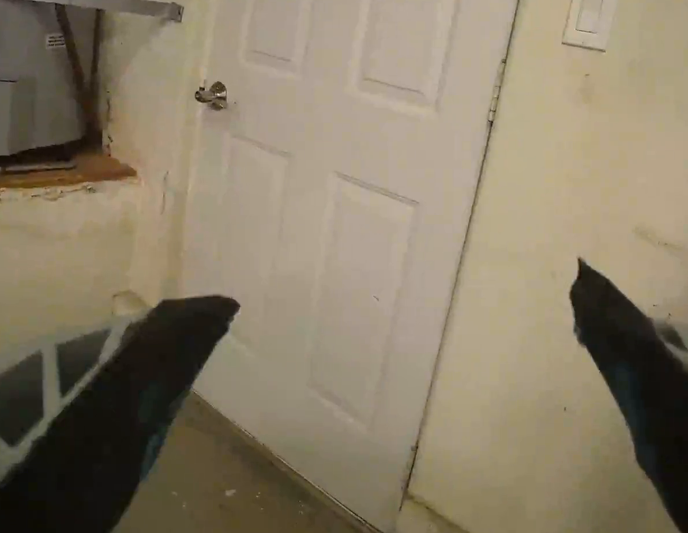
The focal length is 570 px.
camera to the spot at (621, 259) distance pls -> 80.8 cm.
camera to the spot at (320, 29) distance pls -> 113.9 cm.
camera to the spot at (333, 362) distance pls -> 130.9 cm.
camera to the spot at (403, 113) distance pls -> 104.7 cm.
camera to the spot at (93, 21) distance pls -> 153.5 cm.
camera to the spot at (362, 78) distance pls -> 109.8 cm.
